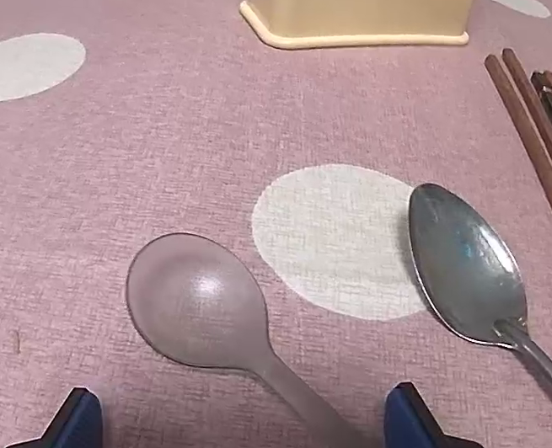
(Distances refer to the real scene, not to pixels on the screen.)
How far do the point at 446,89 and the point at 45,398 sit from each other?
0.223 metres

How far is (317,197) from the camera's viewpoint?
180 mm

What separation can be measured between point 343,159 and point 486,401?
10.4 centimetres

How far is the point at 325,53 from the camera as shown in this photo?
25.6 cm

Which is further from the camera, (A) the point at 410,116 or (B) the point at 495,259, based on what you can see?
(A) the point at 410,116

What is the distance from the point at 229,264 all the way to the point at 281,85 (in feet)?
0.384

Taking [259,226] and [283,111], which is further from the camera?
[283,111]

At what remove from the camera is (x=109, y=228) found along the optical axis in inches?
6.34

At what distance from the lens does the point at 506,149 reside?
21.6cm

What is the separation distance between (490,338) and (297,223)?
72 millimetres

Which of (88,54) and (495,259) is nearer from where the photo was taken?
(495,259)

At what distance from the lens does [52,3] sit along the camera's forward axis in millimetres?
285

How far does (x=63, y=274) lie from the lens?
14.7 cm

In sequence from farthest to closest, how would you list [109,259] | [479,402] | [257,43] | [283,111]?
1. [257,43]
2. [283,111]
3. [109,259]
4. [479,402]

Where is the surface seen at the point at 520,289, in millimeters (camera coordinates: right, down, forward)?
(77, 19, 149)

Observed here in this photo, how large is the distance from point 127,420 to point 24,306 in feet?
0.160

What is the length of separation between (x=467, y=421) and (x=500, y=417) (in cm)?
1.1

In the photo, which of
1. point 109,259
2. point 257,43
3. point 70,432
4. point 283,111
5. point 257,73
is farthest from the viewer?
point 257,43

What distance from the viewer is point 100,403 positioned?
120 mm

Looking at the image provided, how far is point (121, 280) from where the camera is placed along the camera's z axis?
0.148 metres

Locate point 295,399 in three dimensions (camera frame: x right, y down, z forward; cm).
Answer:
(0.5, 4.5, 12.8)

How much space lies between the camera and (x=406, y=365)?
0.452 feet

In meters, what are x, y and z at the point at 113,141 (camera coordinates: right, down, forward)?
(-0.062, -0.032, 0.192)
